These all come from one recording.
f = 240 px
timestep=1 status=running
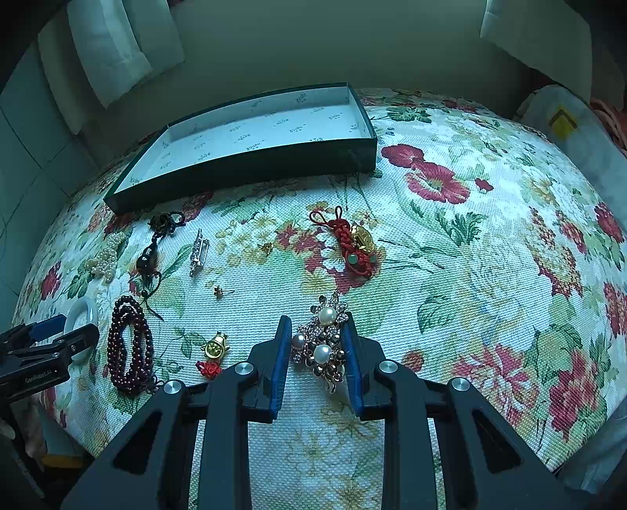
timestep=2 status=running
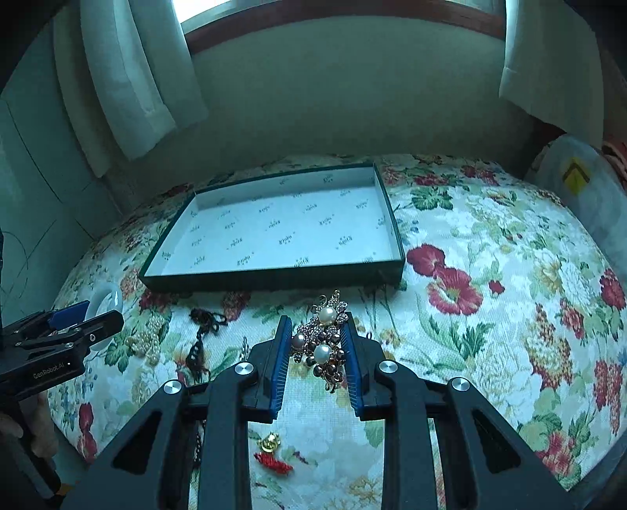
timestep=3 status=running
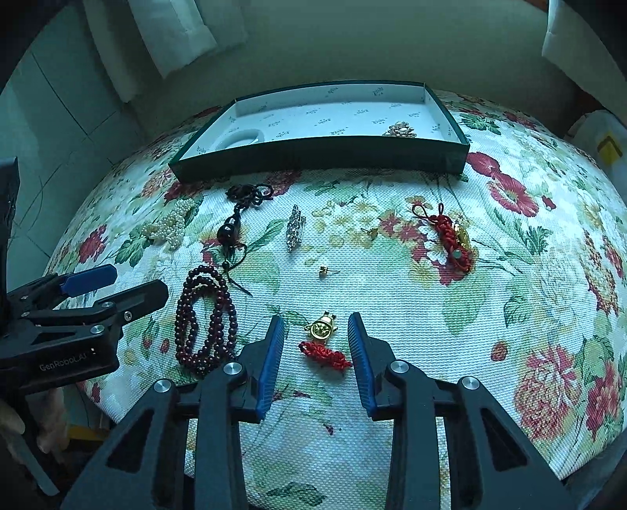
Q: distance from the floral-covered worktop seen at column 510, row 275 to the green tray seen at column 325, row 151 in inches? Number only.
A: 7.3
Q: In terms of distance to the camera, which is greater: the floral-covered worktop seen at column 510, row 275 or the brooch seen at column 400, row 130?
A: brooch
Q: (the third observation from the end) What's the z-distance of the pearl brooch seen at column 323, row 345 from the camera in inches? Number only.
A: 4.3
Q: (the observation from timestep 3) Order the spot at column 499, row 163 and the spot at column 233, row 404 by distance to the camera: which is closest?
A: spot at column 233, row 404
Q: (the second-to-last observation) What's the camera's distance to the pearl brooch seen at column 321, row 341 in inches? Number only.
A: 4.5
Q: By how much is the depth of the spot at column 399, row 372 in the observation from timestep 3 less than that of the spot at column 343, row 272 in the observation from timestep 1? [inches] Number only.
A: 3.2
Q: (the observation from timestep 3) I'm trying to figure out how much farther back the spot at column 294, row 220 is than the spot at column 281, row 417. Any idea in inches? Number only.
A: 2.7
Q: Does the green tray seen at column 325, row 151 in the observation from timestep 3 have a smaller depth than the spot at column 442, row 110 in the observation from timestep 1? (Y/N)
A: Y
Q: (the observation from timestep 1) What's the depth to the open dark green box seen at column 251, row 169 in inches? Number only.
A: 8.0
